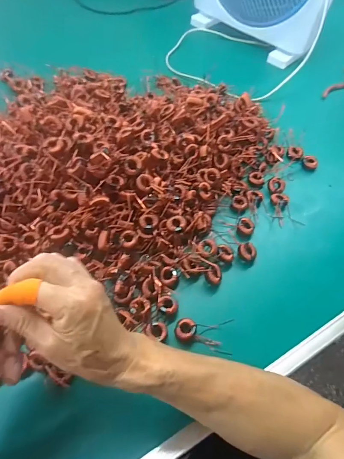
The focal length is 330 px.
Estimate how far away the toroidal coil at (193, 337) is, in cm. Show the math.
Edges: (177, 322), (231, 355)
Real size ~ 7.7 cm
Size in pixels = sqrt((231 - 177)**2 + (355 - 322)**2) = 63 px
Depth = focal length * real size / size in pixels = 330 * 7.7 / 63 = 40.3 cm
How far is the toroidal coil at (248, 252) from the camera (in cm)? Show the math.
Edges: (247, 242), (247, 263)
Real size ~ 2.9 cm
Size in pixels = 263 - 242 = 21 px
Depth = focal length * real size / size in pixels = 330 * 2.9 / 21 = 45.6 cm
